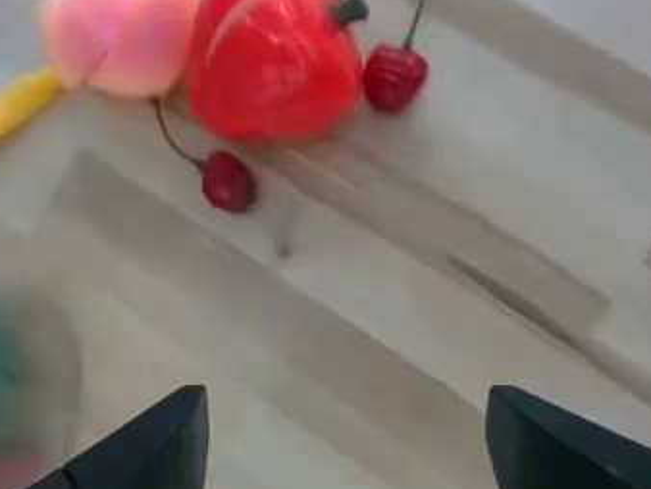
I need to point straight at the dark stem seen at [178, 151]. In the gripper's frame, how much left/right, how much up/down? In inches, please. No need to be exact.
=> It's 2 inches to the left and 1 inch up in the gripper's frame.
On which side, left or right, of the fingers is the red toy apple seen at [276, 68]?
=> Left.
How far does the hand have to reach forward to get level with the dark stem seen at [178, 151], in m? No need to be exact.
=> 0.15 metres.
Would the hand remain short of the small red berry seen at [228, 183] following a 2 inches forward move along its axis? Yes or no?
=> Yes.
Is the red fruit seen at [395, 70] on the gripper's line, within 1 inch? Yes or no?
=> No.
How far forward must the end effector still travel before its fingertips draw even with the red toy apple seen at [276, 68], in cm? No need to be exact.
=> 11 centimetres.
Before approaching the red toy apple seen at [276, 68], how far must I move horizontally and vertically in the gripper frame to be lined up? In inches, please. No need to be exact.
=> 1 inch to the left; 2 inches up.
